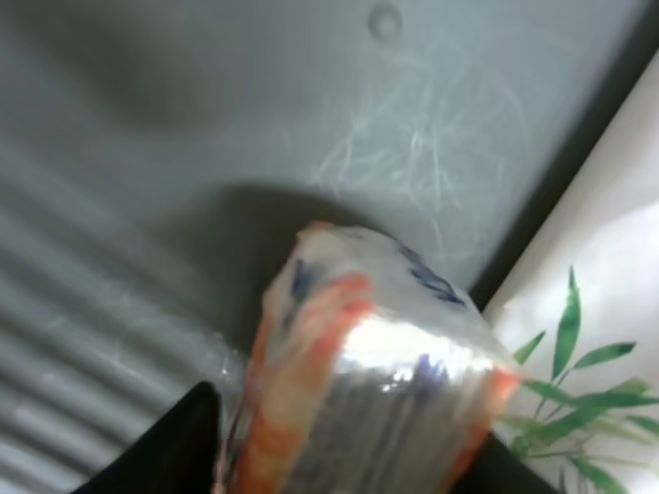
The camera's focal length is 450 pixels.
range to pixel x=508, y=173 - 10 cm
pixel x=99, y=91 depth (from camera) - 9 cm
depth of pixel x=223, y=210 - 10 cm
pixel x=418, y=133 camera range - 10 cm
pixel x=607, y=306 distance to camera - 8 cm
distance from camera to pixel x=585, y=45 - 9 cm
